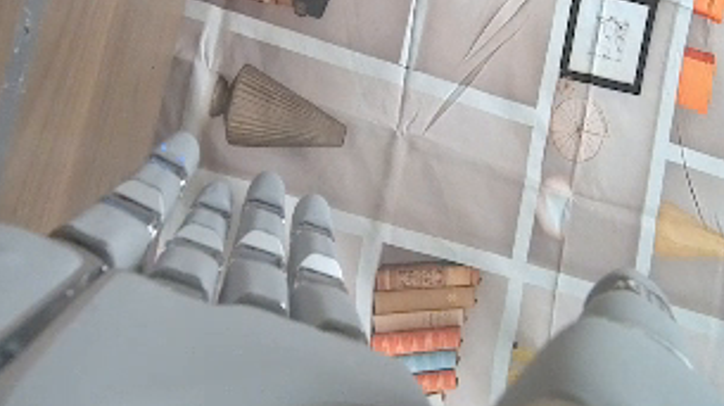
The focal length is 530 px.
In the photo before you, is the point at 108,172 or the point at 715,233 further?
the point at 715,233

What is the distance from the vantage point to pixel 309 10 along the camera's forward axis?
525 mm

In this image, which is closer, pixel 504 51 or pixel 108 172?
pixel 108 172

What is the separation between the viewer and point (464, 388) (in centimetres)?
54.4

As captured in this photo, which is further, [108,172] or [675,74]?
[675,74]

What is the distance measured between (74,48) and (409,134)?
337 mm

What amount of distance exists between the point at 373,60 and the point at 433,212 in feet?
0.510

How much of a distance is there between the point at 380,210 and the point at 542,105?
202mm

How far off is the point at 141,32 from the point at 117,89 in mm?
50

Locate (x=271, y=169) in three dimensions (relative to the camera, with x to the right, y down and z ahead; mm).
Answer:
(-90, -31, 512)

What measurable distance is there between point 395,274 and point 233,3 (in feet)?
0.973

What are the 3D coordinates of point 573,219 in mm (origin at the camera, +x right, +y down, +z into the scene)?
(219, 15, 572)

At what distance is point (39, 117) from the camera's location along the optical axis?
9.74 inches

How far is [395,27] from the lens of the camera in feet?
1.776

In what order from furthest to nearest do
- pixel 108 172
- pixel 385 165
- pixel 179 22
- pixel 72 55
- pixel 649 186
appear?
1. pixel 649 186
2. pixel 385 165
3. pixel 179 22
4. pixel 108 172
5. pixel 72 55

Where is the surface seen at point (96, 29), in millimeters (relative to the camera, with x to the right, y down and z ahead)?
(-155, -93, 293)

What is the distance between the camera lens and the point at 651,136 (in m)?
0.592

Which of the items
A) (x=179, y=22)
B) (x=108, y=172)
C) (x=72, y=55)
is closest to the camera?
(x=72, y=55)

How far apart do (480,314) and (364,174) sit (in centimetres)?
17.8

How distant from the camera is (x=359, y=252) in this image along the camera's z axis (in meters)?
0.528

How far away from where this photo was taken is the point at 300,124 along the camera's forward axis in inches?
20.46

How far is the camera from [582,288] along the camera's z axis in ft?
1.874

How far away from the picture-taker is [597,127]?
1.902ft
